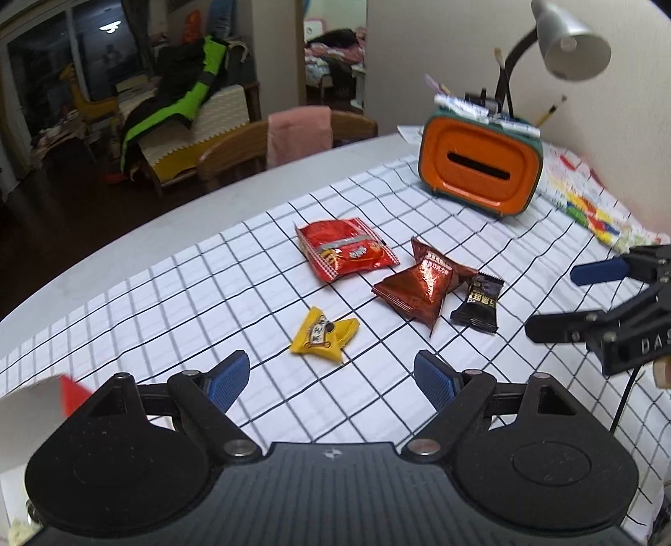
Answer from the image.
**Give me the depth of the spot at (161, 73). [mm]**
Depth: 2621 mm.

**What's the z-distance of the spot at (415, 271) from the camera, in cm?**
It's about 31.7 cm away.

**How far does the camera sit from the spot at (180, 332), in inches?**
About 12.6 in.

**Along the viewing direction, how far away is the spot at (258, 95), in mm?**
I'd say 1724 mm.

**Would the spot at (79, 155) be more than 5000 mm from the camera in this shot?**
no

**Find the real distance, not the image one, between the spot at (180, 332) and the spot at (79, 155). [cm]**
My estimate is 345.7 cm.

